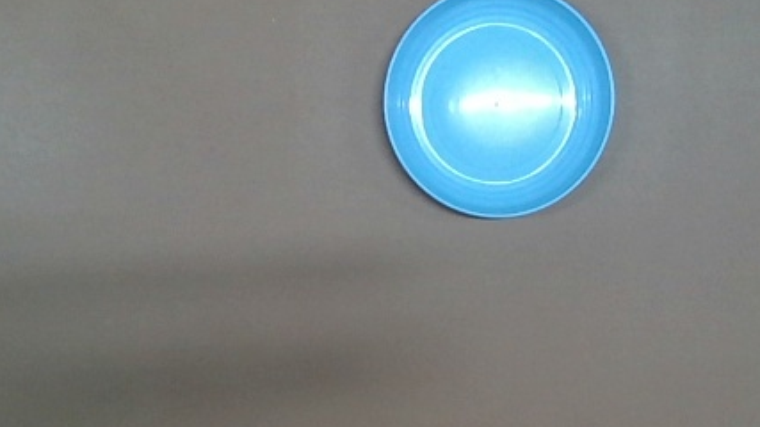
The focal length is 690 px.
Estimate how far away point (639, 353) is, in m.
0.635
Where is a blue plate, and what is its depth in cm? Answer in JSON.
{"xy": [499, 79], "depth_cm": 59.6}
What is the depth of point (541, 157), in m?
0.605
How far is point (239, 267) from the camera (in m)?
0.629
